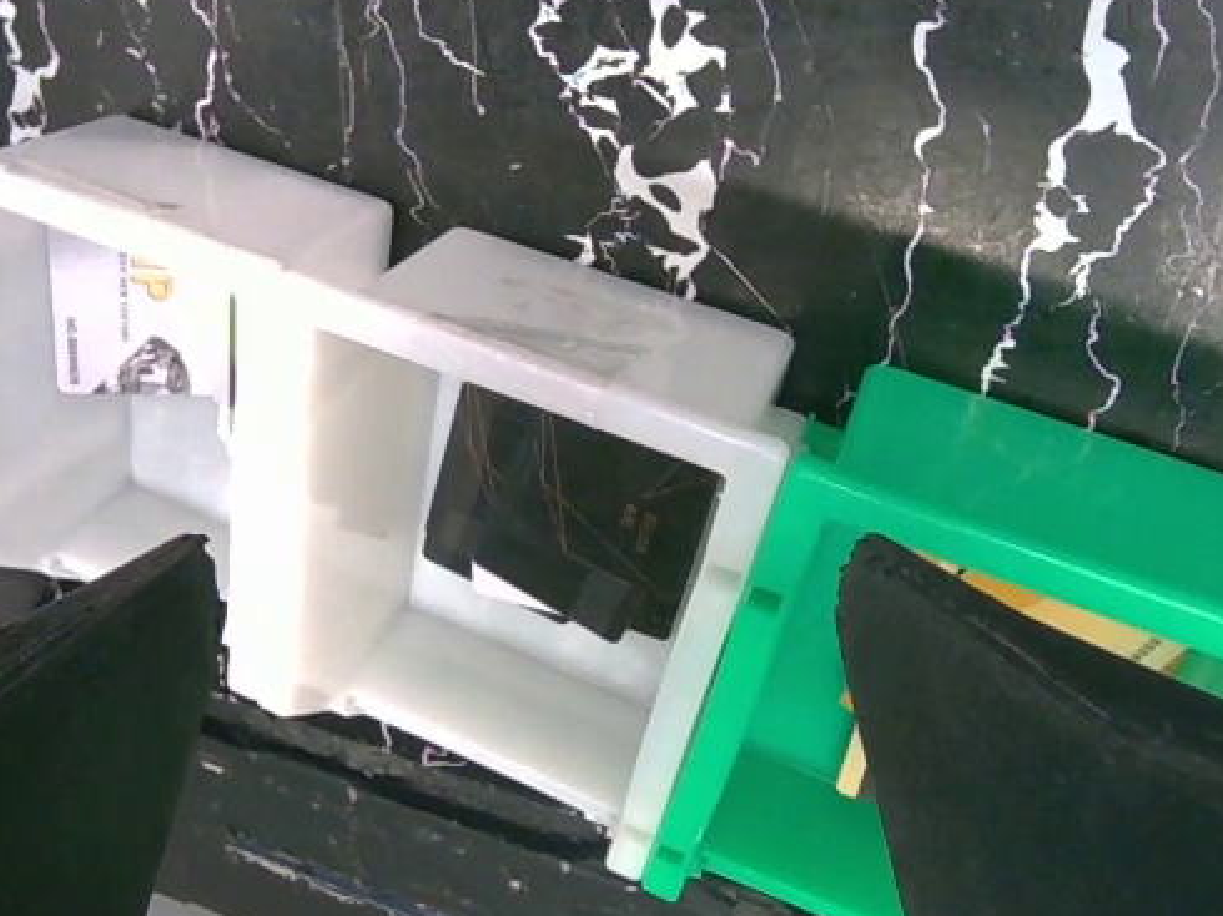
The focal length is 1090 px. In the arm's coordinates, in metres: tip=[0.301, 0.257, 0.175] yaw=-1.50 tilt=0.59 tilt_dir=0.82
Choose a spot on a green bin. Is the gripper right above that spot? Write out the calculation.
Green bin: pixel (1024, 497)
Where the gripper would land: (777, 241)
Offset right in the image ≈ 0.067 m
Offset up in the image ≈ -0.034 m
Image right, in the arm's axes = (cos(yaw), sin(yaw)) = (cos(-1.50), sin(-1.50)) = (0.071, -0.997)
Image up, in the arm's axes = (-sin(yaw), cos(yaw)) = (0.997, 0.071)
Move = offset right · image right + offset up · image up = 0.067 · (0.071, -0.997) + (-0.034) · (0.997, 0.071) = (-0.029, -0.069) m
Goal = tip + move = (0.301, 0.257) + (-0.029, -0.069) = (0.272, 0.188) m
Distance to move = √((-0.029)² + (-0.069)²) = 0.075 m
Lined up (within 0.02 m)? 0.075 ≥ 0.02, so no
